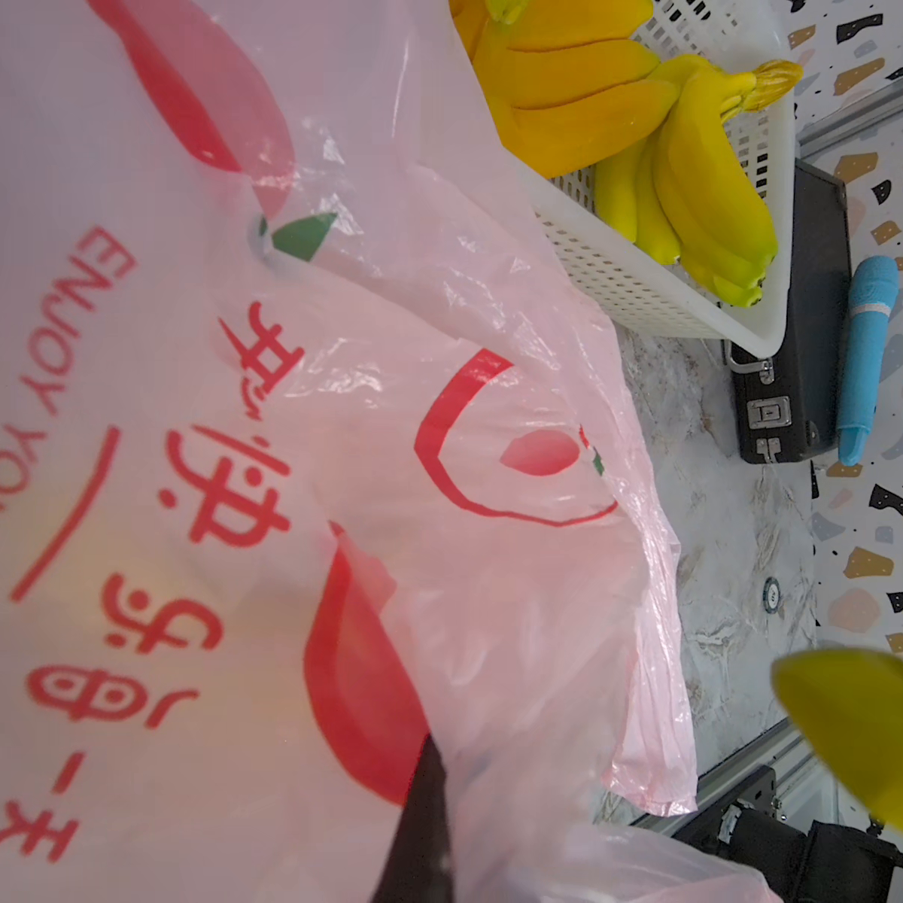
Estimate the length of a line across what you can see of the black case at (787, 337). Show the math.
True span: about 30.1 cm
Edge pixels: (776, 460), (805, 163)
Apparent span = sqrt((805 - 776)^2 + (460 - 163)^2) = 298 px
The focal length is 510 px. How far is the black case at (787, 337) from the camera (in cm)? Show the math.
Distance = focal length * true span / apparent span = 510 * 30.1 / 298 = 51.5 cm
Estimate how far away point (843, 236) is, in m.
0.606
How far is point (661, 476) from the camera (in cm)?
47.2
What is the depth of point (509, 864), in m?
0.064
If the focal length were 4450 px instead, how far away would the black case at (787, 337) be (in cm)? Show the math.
Distance = focal length * true span / apparent span = 4450 * 30.1 / 298 = 449.5 cm
